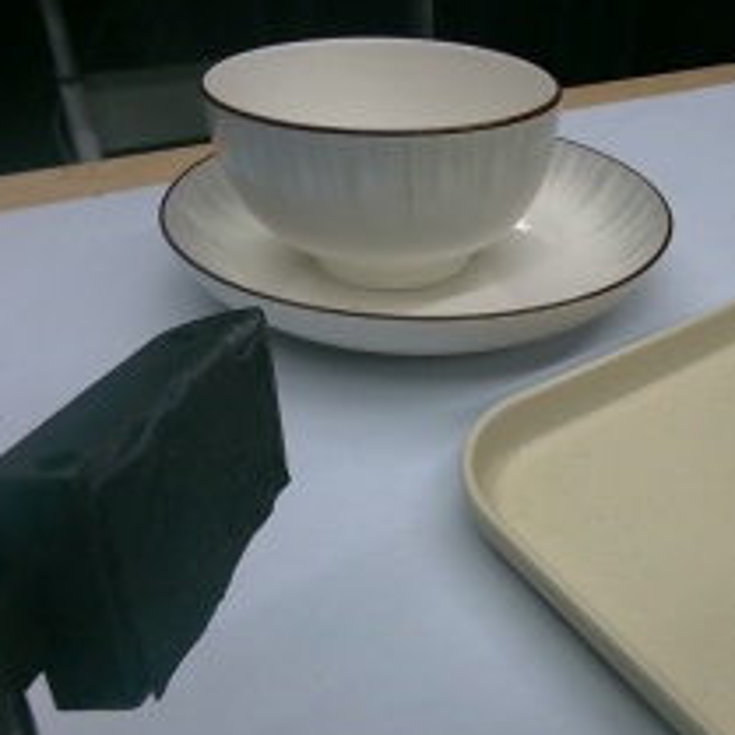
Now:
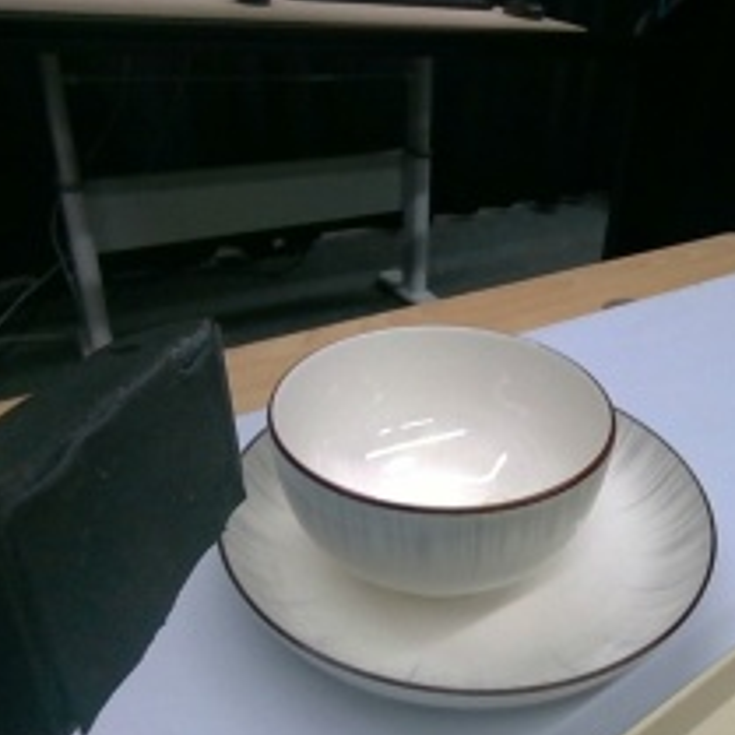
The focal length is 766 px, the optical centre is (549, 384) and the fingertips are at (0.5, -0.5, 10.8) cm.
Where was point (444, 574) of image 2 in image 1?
[379, 223]
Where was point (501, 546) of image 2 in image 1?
[433, 185]
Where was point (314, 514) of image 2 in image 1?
[242, 155]
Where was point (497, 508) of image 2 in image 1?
[425, 132]
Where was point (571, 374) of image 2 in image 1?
[520, 69]
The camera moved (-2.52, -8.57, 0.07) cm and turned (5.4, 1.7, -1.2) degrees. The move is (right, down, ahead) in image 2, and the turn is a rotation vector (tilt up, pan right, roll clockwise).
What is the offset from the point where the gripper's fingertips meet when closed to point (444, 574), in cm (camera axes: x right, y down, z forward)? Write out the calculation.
Match in image 1: (379, 223)
Lens distortion: small
Without the rotation = (379, 223) rotated by (-5.4, -1.7, 1.2) degrees = (360, 293)
Shift in y = 293 - 574 = -281 px
Pixels from centre = 293 - 384 = -91 px
Depth = (focal length * move down - pixels from centre * move ahead) / shift = (766 * (-8.57) - (-91) * 0.07) / (-281) = (-6564.62 - (-6.37)) / (-281) = -6558.25 / (-281) = 23.3 cm
Right of the camera = (x - centre x) * depth / focal length = (444 - 549) * 23.3 / 766 = -3.2 cm
Down from the camera = (y - centre y) * depth / focal length = (574 - 384) * 23.3 / 766 = 5.8 cm
Offset = (right, down, depth) - fingertips = (-3.2, 5.8, 23.3) - (0.5, -0.5, 10.8) = (-3.7, 6.3, 12.5) cm
Between the fingers? no
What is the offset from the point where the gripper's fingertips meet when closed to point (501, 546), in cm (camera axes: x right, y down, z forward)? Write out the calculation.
Match in image 1: (433, 185)
Lens distortion: small
Without the rotation = (433, 185) rotated by (-5.4, -1.7, 1.2) degrees = (416, 257)
Shift in y = 257 - 546 = -289 px
Pixels from centre = 257 - 384 = -127 px
Depth = (focal length * move down - pixels from centre * move ahead) / shift = (766 * (-8.57) - (-127) * 0.07) / (-289) = (-6564.62 - (-8.89)) / (-289) = -6555.73 / (-289) = 22.7 cm
Right of the camera = (x - centre x) * depth / focal length = (501 - 549) * 22.7 / 766 = -1.4 cm
Down from the camera = (y - centre y) * depth / focal length = (546 - 384) * 22.7 / 766 = 4.8 cm
Offset = (right, down, depth) - fingertips = (-1.4, 4.8, 22.7) - (0.5, -0.5, 10.8) = (-1.9, 5.3, 11.9) cm
Between the fingers? no
